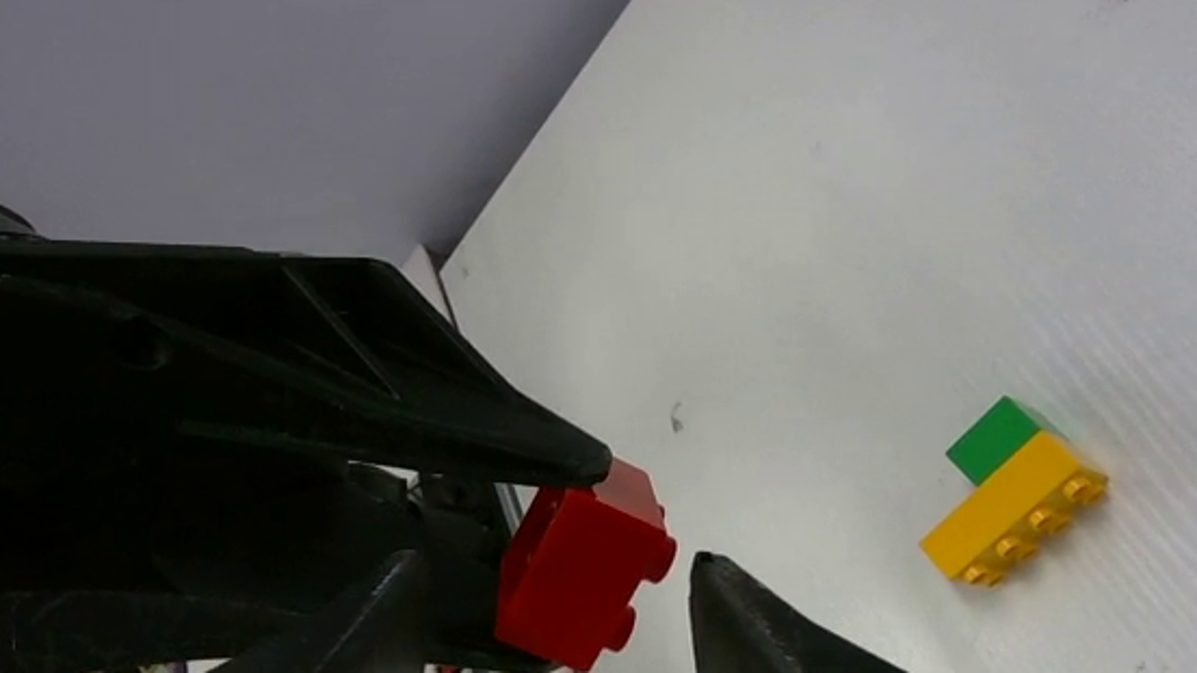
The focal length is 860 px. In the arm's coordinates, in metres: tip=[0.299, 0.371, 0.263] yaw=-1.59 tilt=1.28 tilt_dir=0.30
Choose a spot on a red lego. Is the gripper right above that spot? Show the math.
Red lego: pixel (587, 544)
Where the gripper would land: (557, 568)
Gap right in the picture: about 0.006 m
Gap up in the picture: about 0.004 m
Picture right, in the arm's axes = (cos(yaw), sin(yaw)) = (cos(-1.59), sin(-1.59)) = (-0.019, -1.000)
Picture up, in the arm's axes = (-sin(yaw), cos(yaw)) = (1.000, -0.019)
Move = gap right * picture right + gap up * picture up = 0.006 * (-0.019, -1.000) + 0.004 * (1.000, -0.019) = (0.004, -0.006) m
Target = tip + move = (0.299, 0.371) + (0.004, -0.006) = (0.303, 0.365) m
Length of the move = sqrt(0.004^2 + (-0.006)^2) = 0.007 m
Lined up (within 0.02 m)? 0.007 < 0.02, so yes
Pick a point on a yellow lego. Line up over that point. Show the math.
Yellow lego: pixel (1029, 500)
Where the gripper would land: (557, 568)
Gap right in the picture: about 0.002 m
Gap up in the picture: about 0.046 m
Picture right, in the arm's axes = (cos(yaw), sin(yaw)) = (cos(-1.59), sin(-1.59)) = (-0.019, -1.000)
Picture up, in the arm's axes = (-sin(yaw), cos(yaw)) = (1.000, -0.019)
Move = gap right * picture right + gap up * picture up = 0.002 * (-0.019, -1.000) + 0.046 * (1.000, -0.019) = (0.046, -0.003) m
Target = tip + move = (0.299, 0.371) + (0.046, -0.003) = (0.345, 0.368) m
Length of the move = sqrt(0.046^2 + (-0.003)^2) = 0.046 m
Lined up before moving (within 0.02 m)? 0.046 >= 0.02, so no
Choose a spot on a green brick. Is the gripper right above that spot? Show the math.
Green brick: pixel (1009, 425)
Where the gripper would land: (557, 568)
Gap right in the picture: about 0.000 m
Gap up in the picture: about 0.075 m
Picture right, in the arm's axes = (cos(yaw), sin(yaw)) = (cos(-1.59), sin(-1.59)) = (-0.019, -1.000)
Picture up, in the arm's axes = (-sin(yaw), cos(yaw)) = (1.000, -0.019)
Move = gap right * picture right + gap up * picture up = 0.000 * (-0.019, -1.000) + 0.075 * (1.000, -0.019) = (0.075, -0.001) m
Target = tip + move = (0.299, 0.371) + (0.075, -0.001) = (0.374, 0.370) m
Length of the move = sqrt(0.075^2 + (-0.001)^2) = 0.075 m
Lined up (within 0.02 m)? 0.075 >= 0.02, so no
